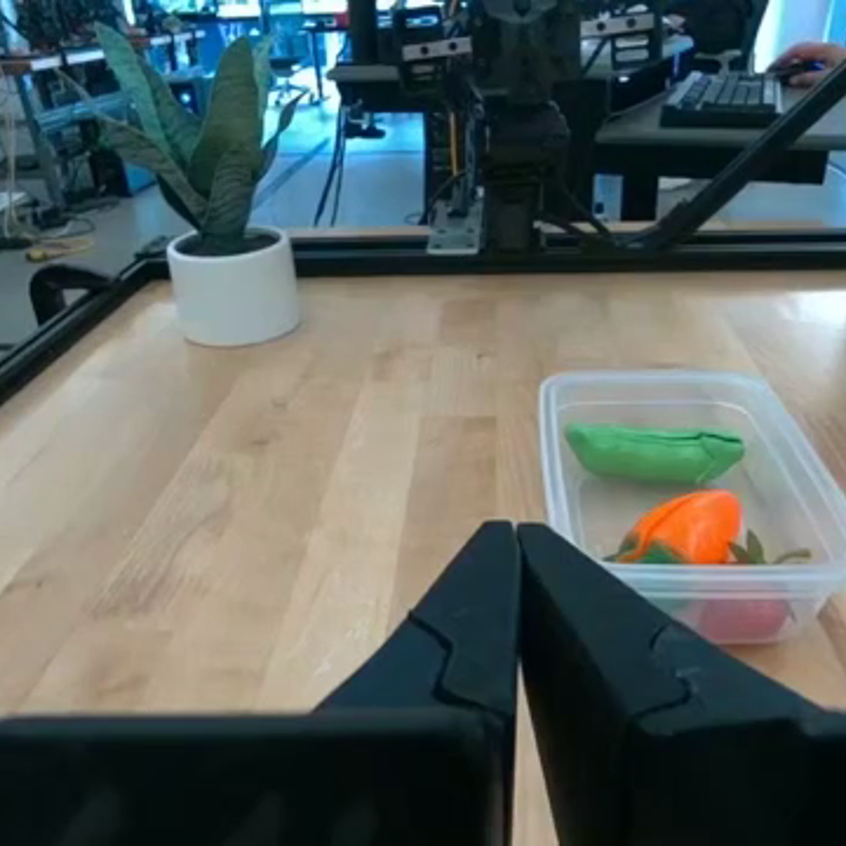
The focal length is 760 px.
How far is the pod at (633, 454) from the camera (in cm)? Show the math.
True span ~ 8.7 cm
Endpoints: (573, 451), (739, 460)
Apparent span = sqrt((739 - 573)**2 + (460 - 451)**2) = 166 px
Depth = focal length * true span / apparent span = 760 * 8.7 / 166 = 39.8 cm
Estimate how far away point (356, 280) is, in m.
0.72
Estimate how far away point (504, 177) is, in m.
0.70
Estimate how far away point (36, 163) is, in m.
3.86
